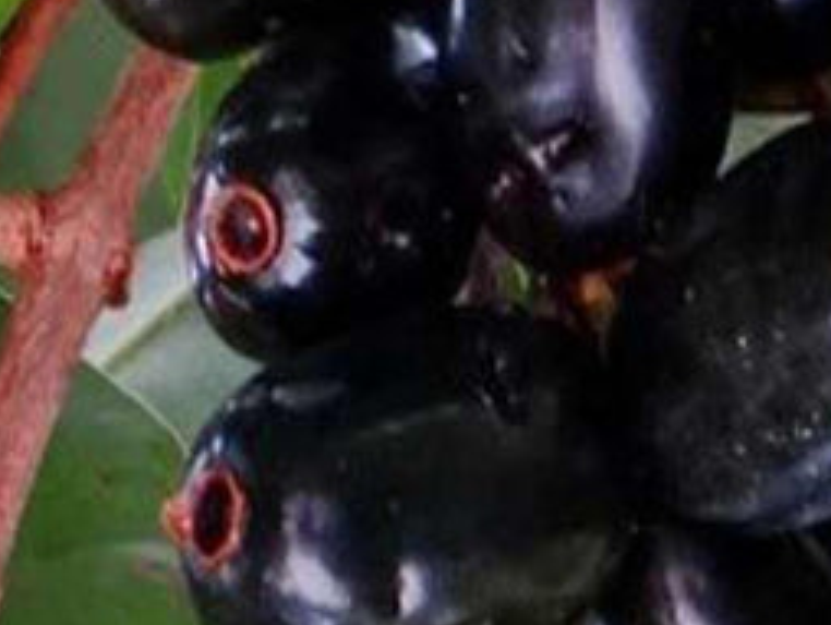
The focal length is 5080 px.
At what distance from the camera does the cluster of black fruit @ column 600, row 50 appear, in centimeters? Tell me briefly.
About 28 cm from the camera.
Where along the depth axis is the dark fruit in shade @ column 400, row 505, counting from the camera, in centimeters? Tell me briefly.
Roughly 28 cm from the viewpoint.
